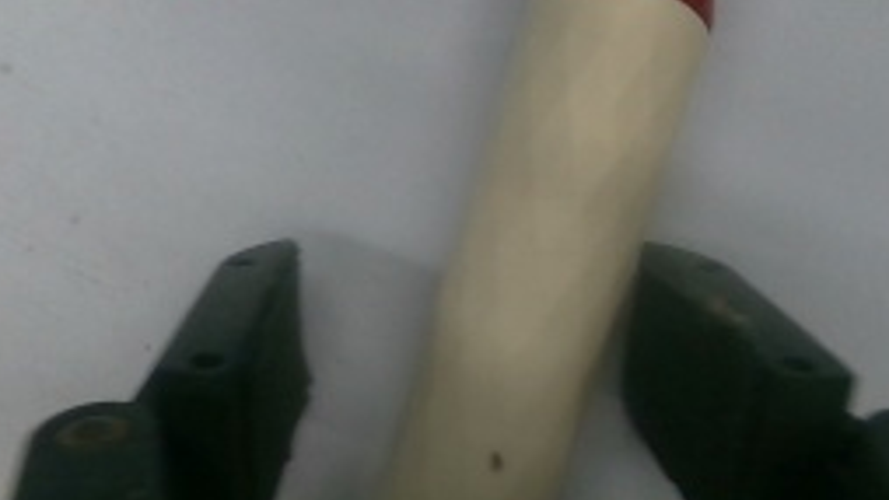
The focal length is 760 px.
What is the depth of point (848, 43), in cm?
11.3
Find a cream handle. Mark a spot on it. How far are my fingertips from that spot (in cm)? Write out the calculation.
Where the fingertips would meet: pixel (464, 323), depth ≈ 11.2 cm
Cream handle: pixel (558, 211), depth ≈ 8.2 cm
Forward = object depth − fingertip depth = 8.2 − 11.2 = -3.0 cm
Right of the fingertips ≈ 0.8 cm
Down from the fingertips ≈ -1.4 cm
Total distance = √(forward² + right² + down²) = √((-3.0)² + 0.8² + (-1.4)²) = 3.4 cm
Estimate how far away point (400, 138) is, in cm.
11.1
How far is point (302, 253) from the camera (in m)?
0.110
